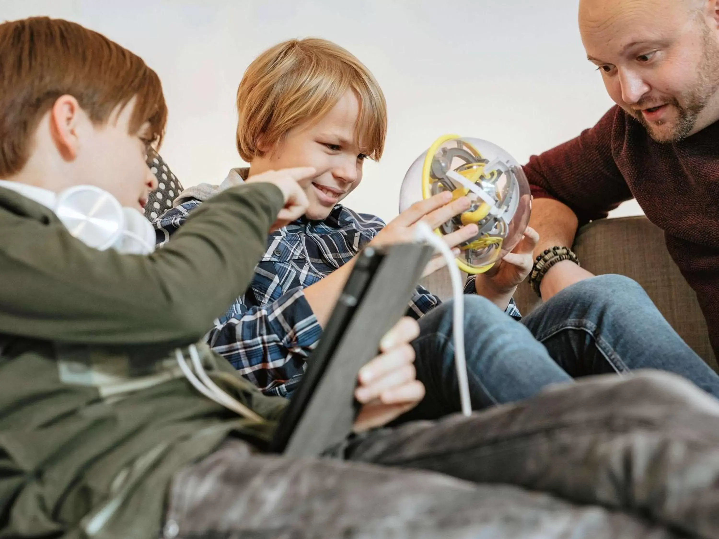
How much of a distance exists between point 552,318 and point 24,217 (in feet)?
2.50

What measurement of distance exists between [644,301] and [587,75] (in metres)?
1.42

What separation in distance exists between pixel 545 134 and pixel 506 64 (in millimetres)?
265

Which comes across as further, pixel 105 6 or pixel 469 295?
pixel 105 6

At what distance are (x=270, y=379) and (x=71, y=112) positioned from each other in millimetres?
466

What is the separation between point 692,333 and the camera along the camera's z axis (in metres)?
1.53

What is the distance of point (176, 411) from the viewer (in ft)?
2.29

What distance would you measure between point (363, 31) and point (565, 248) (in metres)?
1.16

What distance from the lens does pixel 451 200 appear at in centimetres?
100

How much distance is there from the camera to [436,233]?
3.27ft

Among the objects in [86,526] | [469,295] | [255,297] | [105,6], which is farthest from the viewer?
[105,6]

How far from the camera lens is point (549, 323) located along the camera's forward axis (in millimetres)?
1072

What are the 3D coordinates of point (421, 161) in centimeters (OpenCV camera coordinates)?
(10, -17, 104)

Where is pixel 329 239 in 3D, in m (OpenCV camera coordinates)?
(-0.06, -0.06, 1.35)

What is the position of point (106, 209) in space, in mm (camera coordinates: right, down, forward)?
(-267, -64, 714)

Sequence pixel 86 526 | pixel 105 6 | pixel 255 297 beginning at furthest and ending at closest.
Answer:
pixel 105 6 → pixel 255 297 → pixel 86 526

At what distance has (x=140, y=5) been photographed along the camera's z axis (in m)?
2.25

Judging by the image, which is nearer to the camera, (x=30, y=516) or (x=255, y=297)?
(x=30, y=516)

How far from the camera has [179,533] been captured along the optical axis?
555 mm

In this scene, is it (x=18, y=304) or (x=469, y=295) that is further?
(x=469, y=295)

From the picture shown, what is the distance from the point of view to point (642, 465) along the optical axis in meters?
0.46

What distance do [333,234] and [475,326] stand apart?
55 cm

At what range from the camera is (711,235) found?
131cm
